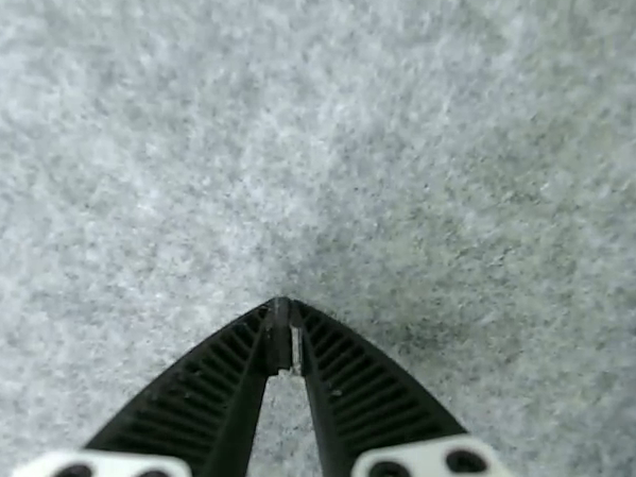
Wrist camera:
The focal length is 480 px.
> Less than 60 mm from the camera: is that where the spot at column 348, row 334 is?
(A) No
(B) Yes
A
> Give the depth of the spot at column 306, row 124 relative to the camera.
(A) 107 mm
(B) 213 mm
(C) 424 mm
A
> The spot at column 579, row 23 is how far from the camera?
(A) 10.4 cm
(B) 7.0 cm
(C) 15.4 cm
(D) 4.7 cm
A
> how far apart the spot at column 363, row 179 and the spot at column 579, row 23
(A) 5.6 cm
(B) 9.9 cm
A
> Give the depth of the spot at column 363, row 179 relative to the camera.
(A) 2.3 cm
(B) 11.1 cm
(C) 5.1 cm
B
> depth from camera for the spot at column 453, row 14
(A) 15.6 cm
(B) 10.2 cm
B
